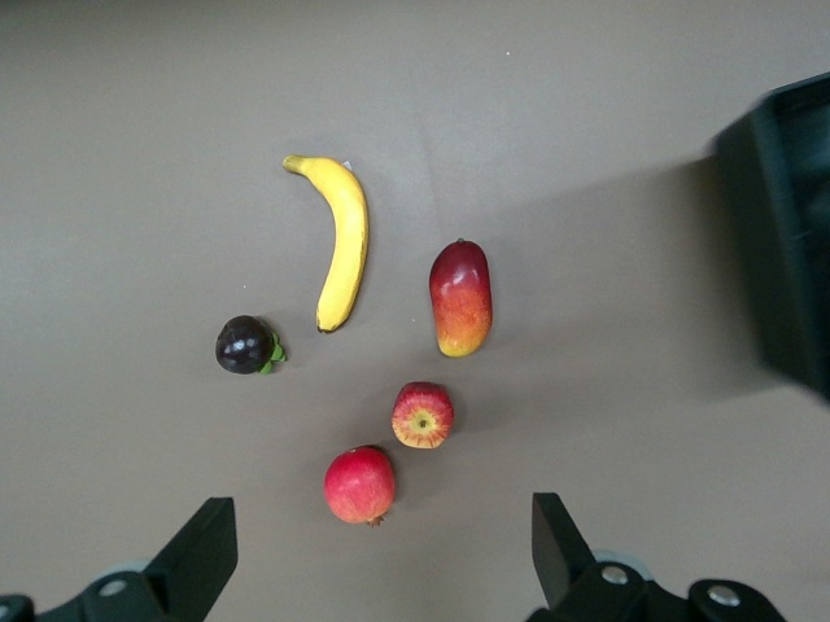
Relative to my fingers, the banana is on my left.
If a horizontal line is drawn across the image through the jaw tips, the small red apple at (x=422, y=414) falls above it.
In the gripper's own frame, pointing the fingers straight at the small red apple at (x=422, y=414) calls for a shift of 1.3cm right and 6.8cm down.
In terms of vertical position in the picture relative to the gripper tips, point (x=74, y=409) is further up.
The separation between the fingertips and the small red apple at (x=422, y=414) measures 35.4cm.
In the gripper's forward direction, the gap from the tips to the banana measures 37.0cm.
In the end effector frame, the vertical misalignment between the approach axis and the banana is 17.1cm up.
